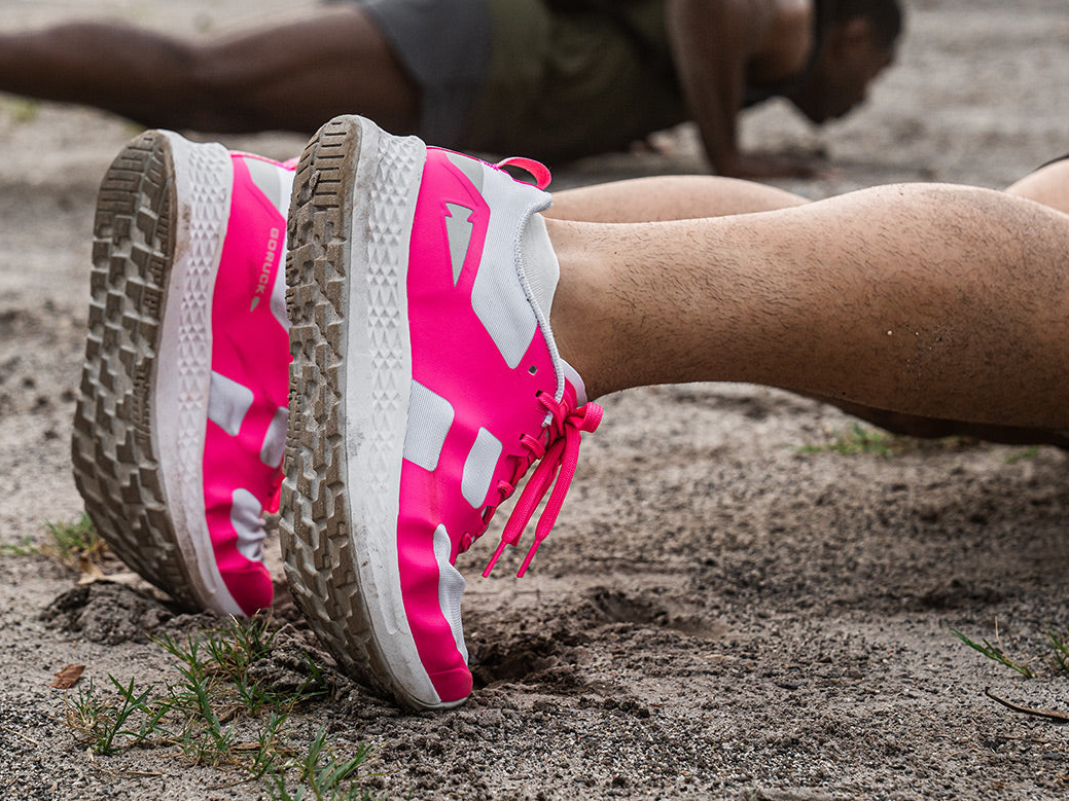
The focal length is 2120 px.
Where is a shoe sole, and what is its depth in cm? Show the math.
Location: (340, 412)
Edge pixels: (345, 116), (354, 675)
Span in the image = √((354 - 345)² + (675 - 116)²) = 559 px
Physical span ≈ 26.2 cm
Depth = focal length · physical span / span in the image = 2120 · 26.2 / 559 = 99.4 cm
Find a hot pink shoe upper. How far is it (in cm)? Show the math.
Location: (470, 400)
Edge pixels: (452, 700), (485, 168)
Span in the image = √((485 - 452)² + (700 - 168)²) = 533 px
Physical span ≈ 25.6 cm
Depth = focal length · physical span / span in the image = 2120 · 25.6 / 533 = 101.8 cm
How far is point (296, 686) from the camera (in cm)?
104.0
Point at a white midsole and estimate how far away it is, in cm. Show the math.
Location: (379, 387)
Edge pixels: (373, 125), (398, 688)
Span in the image = √((398 - 373)² + (688 - 125)²) = 564 px
Physical span ≈ 26.5 cm
Depth = focal length · physical span / span in the image = 2120 · 26.5 / 564 = 99.6 cm
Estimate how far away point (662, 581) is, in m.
1.19
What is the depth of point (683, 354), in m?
1.04
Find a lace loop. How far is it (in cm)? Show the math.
Location: (549, 471)
Edge pixels: (518, 577), (574, 392)
Span in the image = √((574 - 518)² + (577 - 392)²) = 193 px
Physical span ≈ 9.6 cm
Depth = focal length · physical span / span in the image = 2120 · 9.6 / 193 = 105.5 cm
